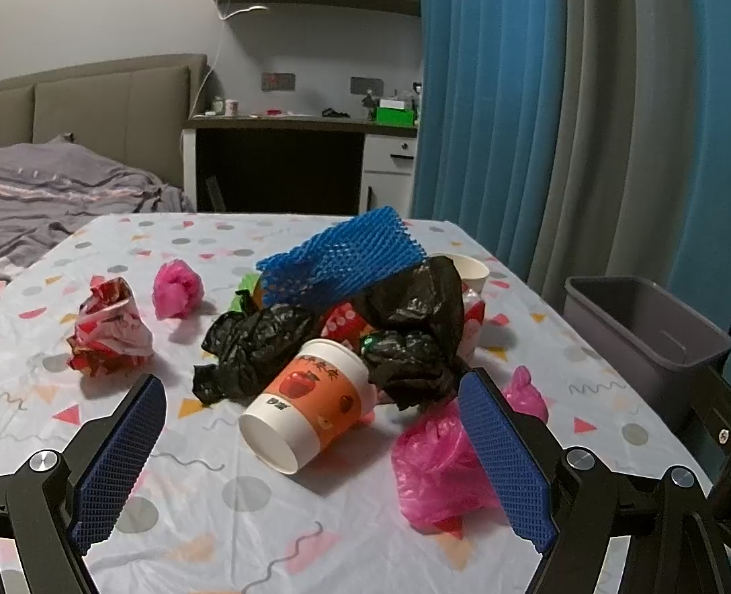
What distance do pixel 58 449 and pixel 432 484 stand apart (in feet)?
0.85

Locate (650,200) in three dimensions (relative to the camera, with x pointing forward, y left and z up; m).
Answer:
(0.533, -0.468, 0.144)

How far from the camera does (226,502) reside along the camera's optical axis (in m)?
0.23

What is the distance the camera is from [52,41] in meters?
1.37

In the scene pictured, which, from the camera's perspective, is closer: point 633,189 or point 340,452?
point 340,452

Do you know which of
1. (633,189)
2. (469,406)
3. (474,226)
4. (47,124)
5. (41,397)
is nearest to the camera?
(469,406)

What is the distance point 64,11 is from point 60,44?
0.642ft

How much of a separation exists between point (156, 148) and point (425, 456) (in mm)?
1782

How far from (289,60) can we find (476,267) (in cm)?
181.3

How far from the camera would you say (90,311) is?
0.966 ft

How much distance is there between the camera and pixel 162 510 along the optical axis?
0.21 metres

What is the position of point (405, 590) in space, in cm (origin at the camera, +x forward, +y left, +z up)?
(18.7, -2.8, -16.5)

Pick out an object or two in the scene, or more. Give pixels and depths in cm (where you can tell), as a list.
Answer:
- smaller pink wad [178,289]: 38.9 cm
- red-and-white crumpled wrapper [109,330]: 29.6 cm
- blue foam net [345,256]
- orange paper cup [308,414]: 25.0 cm

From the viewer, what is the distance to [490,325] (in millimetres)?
476

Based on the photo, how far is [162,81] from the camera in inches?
58.74

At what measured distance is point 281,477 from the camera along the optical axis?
0.25m

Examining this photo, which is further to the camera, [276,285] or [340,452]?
[276,285]

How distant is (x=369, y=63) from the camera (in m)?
1.85
